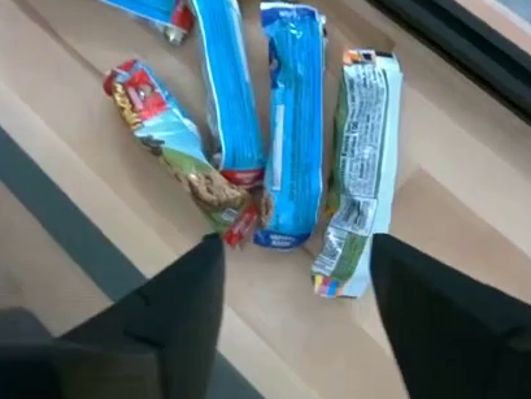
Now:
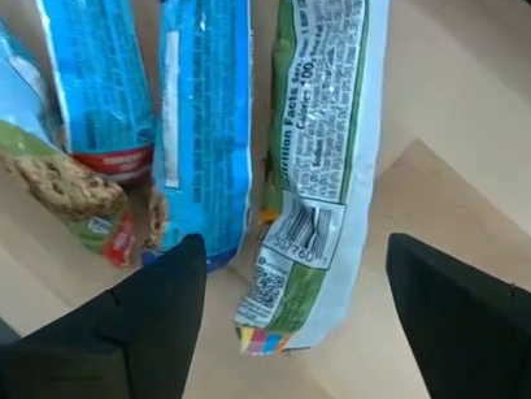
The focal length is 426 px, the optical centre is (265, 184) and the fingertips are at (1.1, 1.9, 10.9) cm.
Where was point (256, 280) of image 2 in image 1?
[325, 244]
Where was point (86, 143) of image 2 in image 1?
[231, 163]
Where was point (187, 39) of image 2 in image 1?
[289, 109]
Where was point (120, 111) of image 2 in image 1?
[248, 147]
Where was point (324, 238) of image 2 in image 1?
[365, 217]
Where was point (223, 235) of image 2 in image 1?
[304, 221]
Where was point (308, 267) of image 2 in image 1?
[356, 234]
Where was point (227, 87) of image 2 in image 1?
[310, 135]
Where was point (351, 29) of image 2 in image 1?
[379, 103]
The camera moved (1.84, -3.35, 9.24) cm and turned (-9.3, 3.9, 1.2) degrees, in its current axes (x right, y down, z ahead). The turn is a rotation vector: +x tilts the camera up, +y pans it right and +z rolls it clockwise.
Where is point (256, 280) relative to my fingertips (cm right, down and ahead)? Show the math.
Same point in image 1: (325, 244)
Lens distortion: small
With the camera's turn undone = (325, 244) rotated by (9.3, -3.9, -1.2) degrees = (296, 173)
Shift in y = 173 - 280 = -107 px
Pixels from centre = 173 - 184 = -11 px
Depth = (focal length * move down - pixels from centre * move ahead) / shift = (426 * (-3.35) - (-11) * 9.24) / (-107) = (-1427.1 - (-101.64)) / (-107) = -1325.46 / (-107) = 12.4 cm
Right of the camera = (x - centre x) * depth / focal length = (256 - 265) * 12.4 / 426 = -0.3 cm
Down from the camera = (y - centre y) * depth / focal length = (280 - 184) * 12.4 / 426 = 2.8 cm
From the fingertips = (right, down, depth) - fingertips = (-0.3, 2.8, 12.4) - (1.1, 1.9, 10.9) = (-1.4, 0.9, 1.5) cm
Between the fingers? maybe
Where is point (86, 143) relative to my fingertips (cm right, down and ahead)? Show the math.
Same point in image 1: (231, 163)
Lens distortion: small
With the camera's turn undone = (231, 163) rotated by (9.3, -3.9, -1.2) degrees = (199, 93)
Shift in x = 199 - 86 = 113 px
Pixels from centre = 199 - 265 = -66 px
Depth = (focal length * move right - pixels from centre * move ahead) / shift = (426 * 1.84 - (-66) * 9.24) / 113 = (783.84 - (-609.84)) / 113 = 1393.68 / 113 = 12.3 cm
Right of the camera = (x - centre x) * depth / focal length = (86 - 265) * 12.3 / 426 = -5.2 cm
Down from the camera = (y - centre y) * depth / focal length = (143 - 184) * 12.3 / 426 = -1.2 cm
From the fingertips = (right, down, depth) - fingertips = (-5.2, -1.2, 12.3) - (1.1, 1.9, 10.9) = (-6.3, -3.1, 1.4) cm
Between the fingers? no
